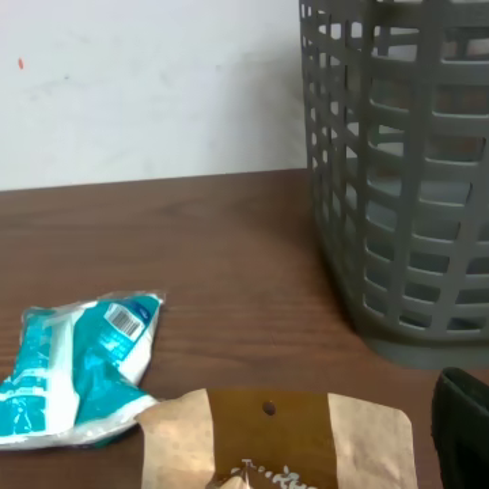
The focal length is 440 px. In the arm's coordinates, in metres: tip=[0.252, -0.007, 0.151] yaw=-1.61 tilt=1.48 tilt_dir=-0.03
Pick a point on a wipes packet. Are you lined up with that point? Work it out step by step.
Wipes packet: pixel (68, 400)
Spot straight below the gripper: below the picture
Offset right in the picture ~ -0.078 m
Offset up in the picture ~ 0.110 m
Picture right, in the arm's axes = (cos(yaw), sin(yaw)) = (cos(-1.61), sin(-1.61)) = (-0.039, -0.999)
Picture up, in the arm's axes = (-sin(yaw), cos(yaw)) = (0.999, -0.039)
Move = offset right * picture right + offset up * picture up = -0.078 * (-0.039, -0.999) + 0.110 * (0.999, -0.039) = (0.113, 0.074) m
New position = tip + move = (0.252, -0.007) + (0.113, 0.074) = (0.365, 0.067) m
Length of the move = sqrt(0.113**2 + 0.074**2) = 0.135 m
Lined up (within 0.02 m)? 0.135 >= 0.02, so no
